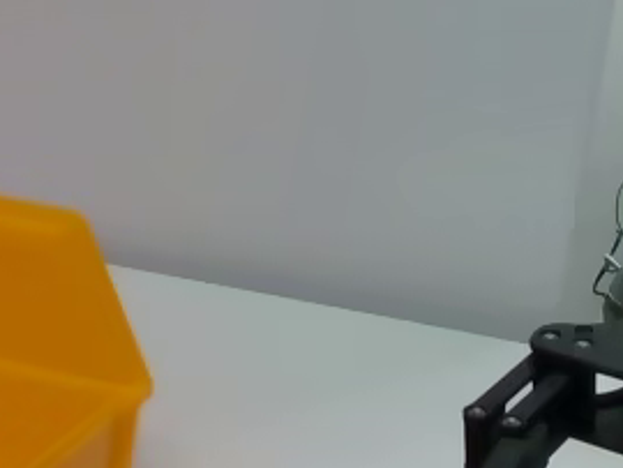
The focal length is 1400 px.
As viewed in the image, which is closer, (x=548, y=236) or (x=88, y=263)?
(x=88, y=263)

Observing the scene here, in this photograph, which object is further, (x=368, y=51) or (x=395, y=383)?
(x=368, y=51)

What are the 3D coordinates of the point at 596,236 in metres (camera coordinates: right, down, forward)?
(0.482, 0.004, 2.354)

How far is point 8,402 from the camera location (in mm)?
526

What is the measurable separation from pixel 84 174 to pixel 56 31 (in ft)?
0.293

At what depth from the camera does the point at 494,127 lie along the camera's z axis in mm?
846

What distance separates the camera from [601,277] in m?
2.125

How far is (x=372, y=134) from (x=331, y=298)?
108mm

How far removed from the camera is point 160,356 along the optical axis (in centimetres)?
73.2

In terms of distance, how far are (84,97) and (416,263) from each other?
229mm

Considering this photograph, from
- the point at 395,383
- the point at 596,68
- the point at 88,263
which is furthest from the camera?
the point at 596,68

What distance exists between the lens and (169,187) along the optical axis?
0.881m

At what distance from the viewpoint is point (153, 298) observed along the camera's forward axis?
82.3 cm

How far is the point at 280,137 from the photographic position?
86.5 cm

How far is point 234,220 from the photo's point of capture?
88.1 centimetres

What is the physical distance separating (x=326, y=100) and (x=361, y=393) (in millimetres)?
215

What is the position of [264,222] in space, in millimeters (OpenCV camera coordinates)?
(-29, -7, 878)

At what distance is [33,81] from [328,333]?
24.6cm

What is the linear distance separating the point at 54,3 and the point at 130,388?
1.335ft

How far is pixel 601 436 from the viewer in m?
0.400

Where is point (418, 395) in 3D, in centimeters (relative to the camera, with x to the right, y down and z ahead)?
(5.5, 8.3, 72.2)

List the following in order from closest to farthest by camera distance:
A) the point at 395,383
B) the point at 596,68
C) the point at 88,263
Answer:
the point at 88,263 → the point at 395,383 → the point at 596,68

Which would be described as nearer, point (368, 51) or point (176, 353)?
point (176, 353)
